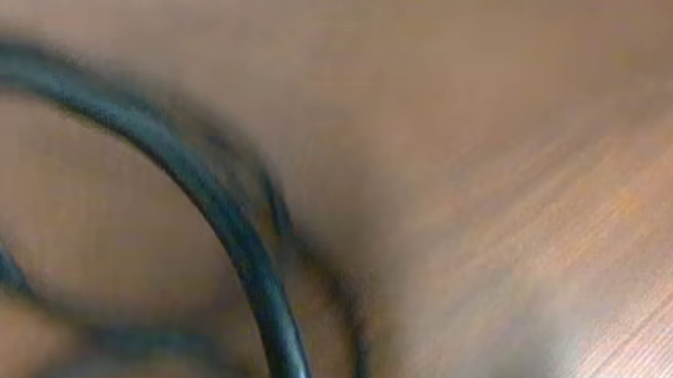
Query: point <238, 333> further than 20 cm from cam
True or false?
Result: true
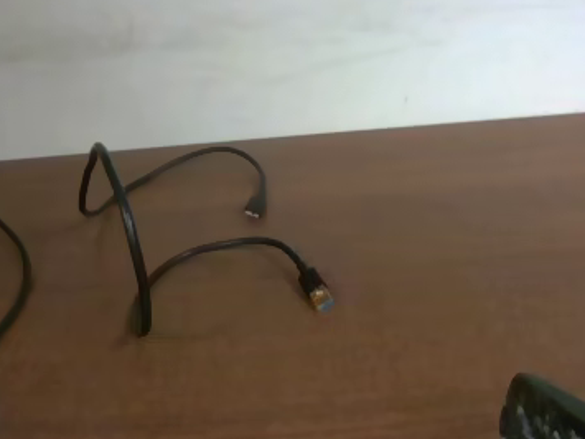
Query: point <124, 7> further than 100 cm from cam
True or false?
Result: false
